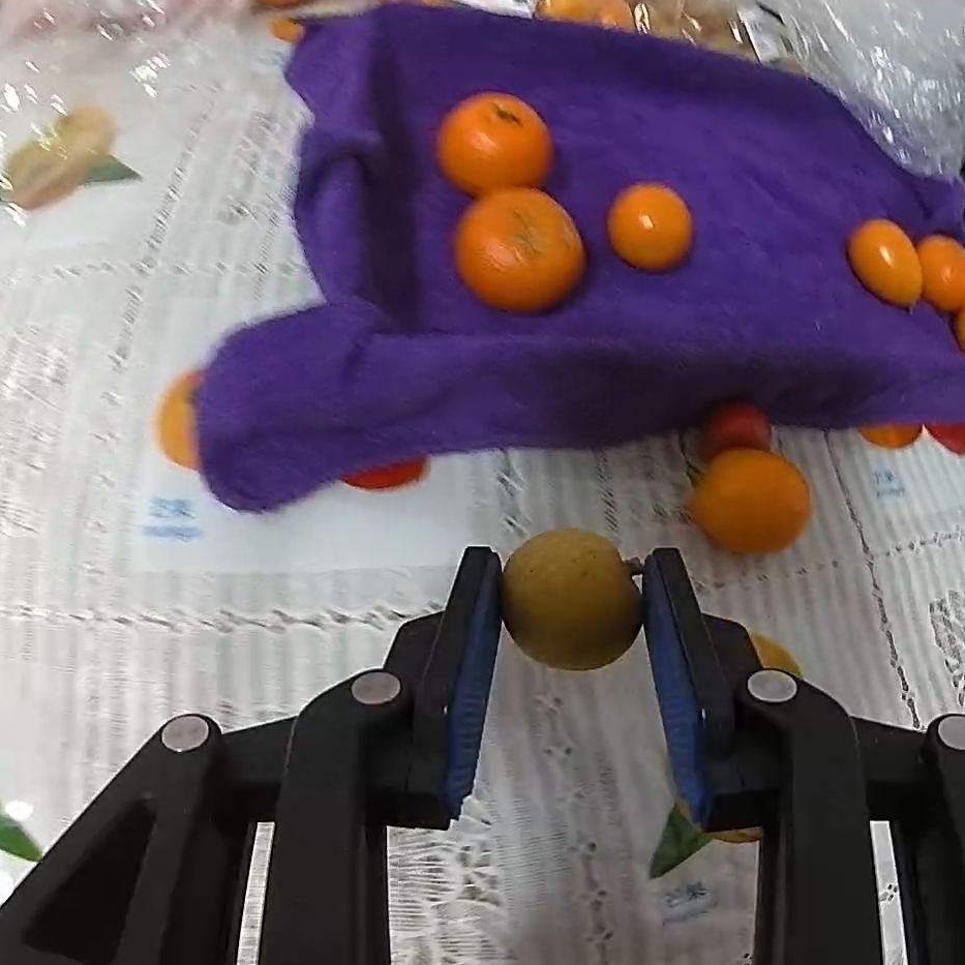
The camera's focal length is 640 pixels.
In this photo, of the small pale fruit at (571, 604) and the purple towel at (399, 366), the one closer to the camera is the small pale fruit.
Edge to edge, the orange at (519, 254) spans 40 millimetres.
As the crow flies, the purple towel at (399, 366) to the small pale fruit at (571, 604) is 74 millimetres.
